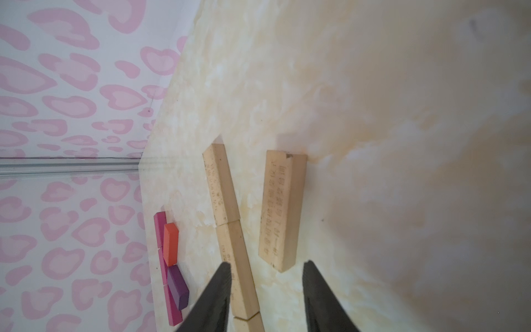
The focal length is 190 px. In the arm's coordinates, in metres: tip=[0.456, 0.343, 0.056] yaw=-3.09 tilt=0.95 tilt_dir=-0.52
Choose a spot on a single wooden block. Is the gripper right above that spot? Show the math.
Single wooden block: at (283, 209)
Going straight down, the gripper lands at: (312, 249)
Offset right in the picture ≈ -0.012 m
Offset up in the picture ≈ 0.024 m
Picture right, in the arm's axes = (cos(yaw), sin(yaw)) = (cos(-3.09), sin(-3.09)) = (-0.999, -0.052)
Picture up, in the arm's axes = (-sin(yaw), cos(yaw)) = (0.052, -0.999)
Move = offset right · picture right + offset up · picture up = -0.012 · (-0.999, -0.052) + 0.024 · (0.052, -0.999) = (0.013, -0.023) m
Target = tip + move = (0.456, 0.343) + (0.013, -0.023) = (0.469, 0.320) m
Length of the move = √(0.013² + (-0.023)²) = 0.026 m
Lined up (within 0.02 m)? 0.026 ≥ 0.02, so no
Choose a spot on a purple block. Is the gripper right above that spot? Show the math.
Purple block: at (177, 290)
Going straight down, the gripper lands at: (312, 249)
Offset right in the picture ≈ -0.228 m
Offset up in the picture ≈ -0.129 m
Picture right, in the arm's axes = (cos(yaw), sin(yaw)) = (cos(-3.09), sin(-3.09)) = (-0.999, -0.052)
Picture up, in the arm's axes = (-sin(yaw), cos(yaw)) = (0.052, -0.999)
Move = offset right · picture right + offset up · picture up = -0.228 · (-0.999, -0.052) + (-0.129) · (0.052, -0.999) = (0.221, 0.141) m
Target = tip + move = (0.456, 0.343) + (0.221, 0.141) = (0.677, 0.484) m
Length of the move = √(0.221² + 0.141²) = 0.262 m
Lined up (within 0.02 m)? 0.262 ≥ 0.02, so no
